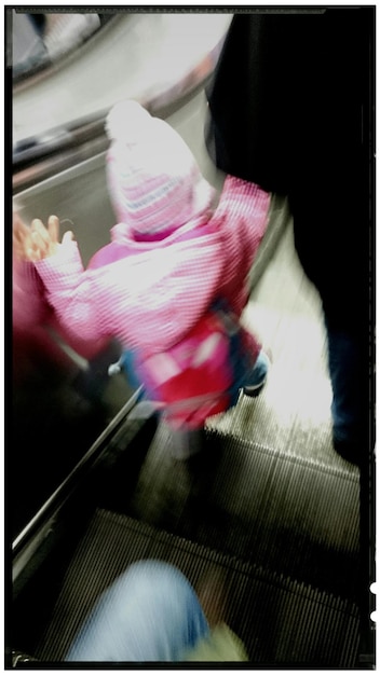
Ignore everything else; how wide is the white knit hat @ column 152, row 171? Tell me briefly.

Close to 0.17 metres.

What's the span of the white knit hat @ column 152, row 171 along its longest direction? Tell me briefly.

Approximately 0.26 metres.

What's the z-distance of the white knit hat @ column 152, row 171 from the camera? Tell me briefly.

1.21 metres, roughly.

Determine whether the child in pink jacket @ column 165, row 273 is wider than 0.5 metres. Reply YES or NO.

NO

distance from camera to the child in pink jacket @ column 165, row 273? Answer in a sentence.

Its depth is about 1.21 metres.

